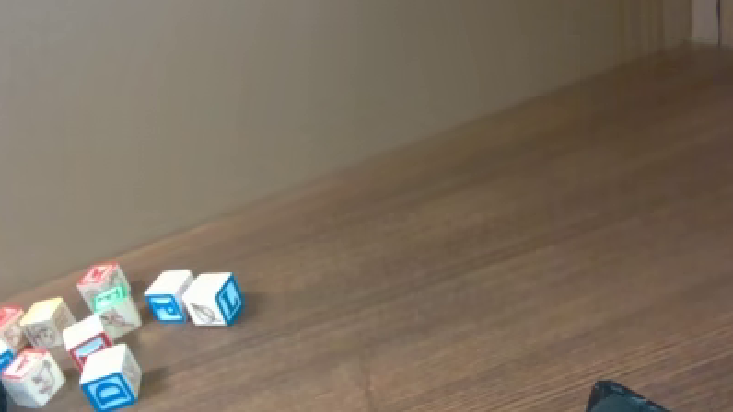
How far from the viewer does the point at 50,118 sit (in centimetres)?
54.3

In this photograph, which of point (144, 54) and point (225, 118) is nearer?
point (144, 54)

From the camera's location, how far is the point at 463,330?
0.385 m

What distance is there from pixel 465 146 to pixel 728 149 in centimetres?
22.1

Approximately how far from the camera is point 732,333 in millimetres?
333

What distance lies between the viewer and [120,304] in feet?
1.534

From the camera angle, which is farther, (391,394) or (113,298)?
(113,298)

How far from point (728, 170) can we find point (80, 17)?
0.548 m

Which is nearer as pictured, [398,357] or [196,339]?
[398,357]

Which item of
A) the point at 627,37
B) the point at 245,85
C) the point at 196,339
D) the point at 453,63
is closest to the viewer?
the point at 196,339

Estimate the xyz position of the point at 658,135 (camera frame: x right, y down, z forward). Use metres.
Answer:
(0.245, -0.061, 0.536)

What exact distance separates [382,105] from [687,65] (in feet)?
1.028

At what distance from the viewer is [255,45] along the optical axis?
1.884 ft

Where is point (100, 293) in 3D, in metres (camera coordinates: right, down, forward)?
(-0.234, 0.077, 0.503)

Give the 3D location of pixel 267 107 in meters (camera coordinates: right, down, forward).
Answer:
(-0.101, -0.101, 0.602)

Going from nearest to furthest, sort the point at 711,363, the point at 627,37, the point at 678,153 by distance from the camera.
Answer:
the point at 711,363 → the point at 678,153 → the point at 627,37

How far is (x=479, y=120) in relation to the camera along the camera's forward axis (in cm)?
66.7

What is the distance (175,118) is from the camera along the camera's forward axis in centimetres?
57.9

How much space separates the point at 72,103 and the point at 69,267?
17.9 cm

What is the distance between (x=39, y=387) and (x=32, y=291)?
0.693ft

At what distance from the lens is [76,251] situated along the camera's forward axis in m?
0.601

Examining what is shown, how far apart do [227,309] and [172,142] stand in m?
0.220

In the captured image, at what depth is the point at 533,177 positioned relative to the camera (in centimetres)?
52.8
